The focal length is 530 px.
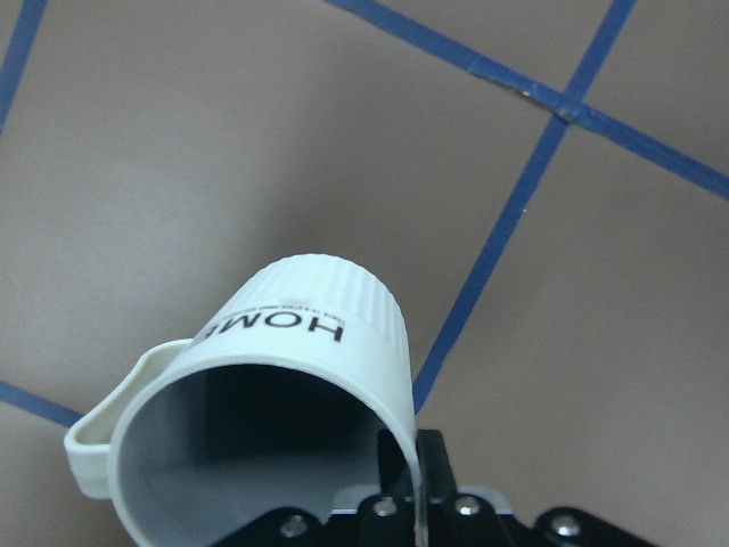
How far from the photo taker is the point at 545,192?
0.25 metres

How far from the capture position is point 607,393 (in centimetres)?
27.0

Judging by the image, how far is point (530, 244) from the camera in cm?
25.7

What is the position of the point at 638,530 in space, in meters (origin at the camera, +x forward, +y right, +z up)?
(0.283, 0.145, -0.139)

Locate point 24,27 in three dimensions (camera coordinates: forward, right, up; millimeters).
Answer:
(237, -156, 111)

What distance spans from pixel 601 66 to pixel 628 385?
0.16m

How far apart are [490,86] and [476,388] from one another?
0.483 feet

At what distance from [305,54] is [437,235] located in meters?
0.10

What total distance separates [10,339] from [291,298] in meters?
0.19

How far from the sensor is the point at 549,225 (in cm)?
25.6

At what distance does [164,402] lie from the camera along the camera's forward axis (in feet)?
0.51

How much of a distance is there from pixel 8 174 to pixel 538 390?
0.912ft

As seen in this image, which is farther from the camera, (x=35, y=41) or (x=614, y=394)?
(x=614, y=394)

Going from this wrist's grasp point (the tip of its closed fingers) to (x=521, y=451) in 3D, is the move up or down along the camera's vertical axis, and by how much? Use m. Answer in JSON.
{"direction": "down", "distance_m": 0.035}

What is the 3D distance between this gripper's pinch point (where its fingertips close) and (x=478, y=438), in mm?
123

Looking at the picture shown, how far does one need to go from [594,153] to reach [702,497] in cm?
19.4

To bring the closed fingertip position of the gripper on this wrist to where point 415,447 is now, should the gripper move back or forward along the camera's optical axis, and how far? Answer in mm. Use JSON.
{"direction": "back", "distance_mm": 25}

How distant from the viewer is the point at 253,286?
17.1 centimetres

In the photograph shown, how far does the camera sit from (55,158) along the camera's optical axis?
0.25 meters

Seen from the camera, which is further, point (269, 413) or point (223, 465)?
point (269, 413)

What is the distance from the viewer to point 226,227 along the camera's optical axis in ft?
0.83

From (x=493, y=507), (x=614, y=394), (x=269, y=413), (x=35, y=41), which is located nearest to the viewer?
(x=493, y=507)

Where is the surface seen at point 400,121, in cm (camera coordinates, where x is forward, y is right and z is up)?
(24.6, 1.4, 7.1)

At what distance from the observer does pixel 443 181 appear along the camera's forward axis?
0.25m

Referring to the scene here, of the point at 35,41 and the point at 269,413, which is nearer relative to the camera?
the point at 269,413

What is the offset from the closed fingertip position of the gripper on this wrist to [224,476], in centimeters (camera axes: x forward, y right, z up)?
(1.1, -5.9, -0.8)

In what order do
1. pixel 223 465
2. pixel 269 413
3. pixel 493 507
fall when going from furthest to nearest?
1. pixel 269 413
2. pixel 223 465
3. pixel 493 507
